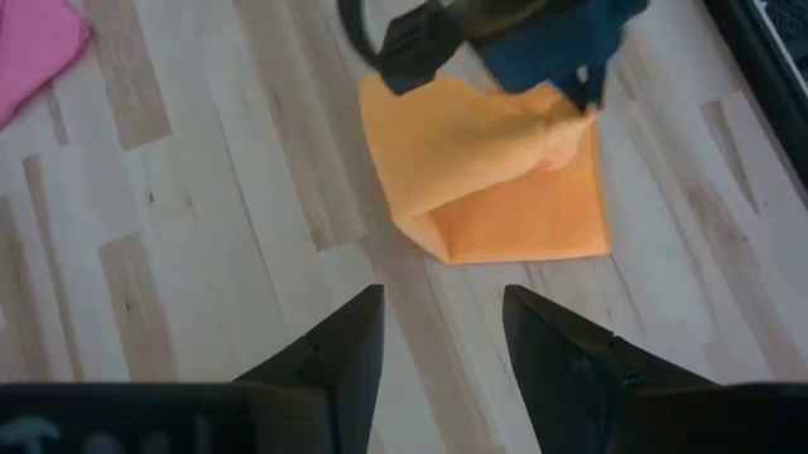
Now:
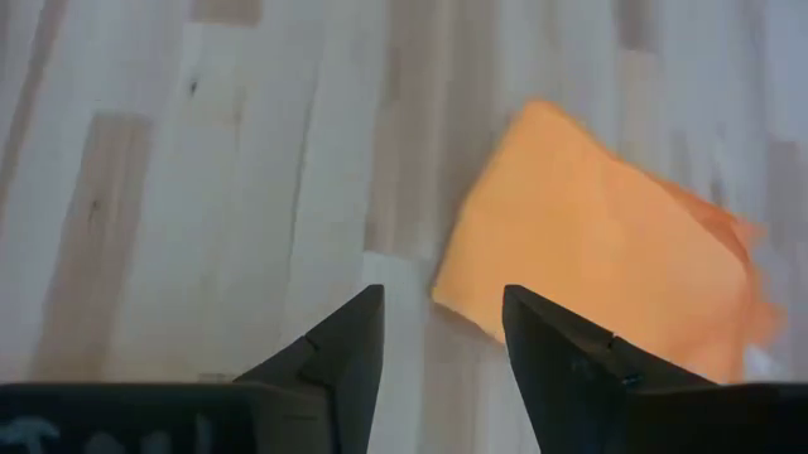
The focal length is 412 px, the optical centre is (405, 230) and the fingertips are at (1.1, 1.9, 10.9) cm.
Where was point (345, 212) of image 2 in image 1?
[293, 232]
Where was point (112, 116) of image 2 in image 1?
[109, 244]
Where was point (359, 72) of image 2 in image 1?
[255, 127]
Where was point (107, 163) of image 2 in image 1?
[122, 275]
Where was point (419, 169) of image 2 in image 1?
[330, 173]
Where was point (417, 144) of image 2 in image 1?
[320, 156]
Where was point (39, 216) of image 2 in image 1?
[98, 329]
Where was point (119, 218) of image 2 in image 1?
[147, 307]
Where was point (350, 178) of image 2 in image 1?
[285, 206]
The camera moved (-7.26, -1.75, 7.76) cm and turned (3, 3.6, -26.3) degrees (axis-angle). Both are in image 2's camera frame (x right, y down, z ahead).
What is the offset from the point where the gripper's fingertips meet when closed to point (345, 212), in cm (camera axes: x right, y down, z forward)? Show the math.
Same point in image 1: (293, 232)
Lens distortion: small
Corrected for the turn = (293, 232) rotated by (-3, -3.6, 26.3) degrees = (272, 196)
Shift in x = 272 − 345 = -73 px
Pixels from centre = 272 − 405 = -133 px
Depth = (focal length × move right − pixels from centre × move ahead) / shift = (412 × (-7.26) − (-133) × 7.76) / (-73) = (-2991.12 − (-1032.08)) / (-73) = -1959.04 / (-73) = 26.8 cm
Right of the camera = (x − centre x) × depth / focal length = (345 − 405) × 26.8 / 412 = -3.9 cm
Down from the camera = (y − centre y) × depth / focal length = (212 − 230) × 26.8 / 412 = -1.2 cm
From the fingertips = (right, down, depth) − fingertips = (-3.9, -1.2, 26.8) − (1.1, 1.9, 10.9) = (-5.0, -3.1, 15.9) cm
Between the fingers? no
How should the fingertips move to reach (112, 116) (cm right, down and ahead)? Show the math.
Same point in image 1: (109, 244)
Lens distortion: small
Corrected for the turn = (109, 244) rotated by (-3, -3.6, 26.3) degrees = (91, 122)
Shift in x = 91 − 112 = -21 px
Pixels from centre = 91 − 405 = -314 px
Depth = (focal length × move right − pixels from centre × move ahead) / shift = (412 × (-7.26) − (-314) × 7.76) / (-21) = (-2991.12 − (-2436.64)) / (-21) = -554.48 / (-21) = 26.4 cm
Right of the camera ≈ -19.0 cm
Down from the camera ≈ -7.4 cm
From the fingertips = (right, down, depth) − fingertips = (-19.0, -7.4, 26.4) − (1.1, 1.9, 10.9) = (-20.1, -9.3, 15.5) cm
Between the fingers? no
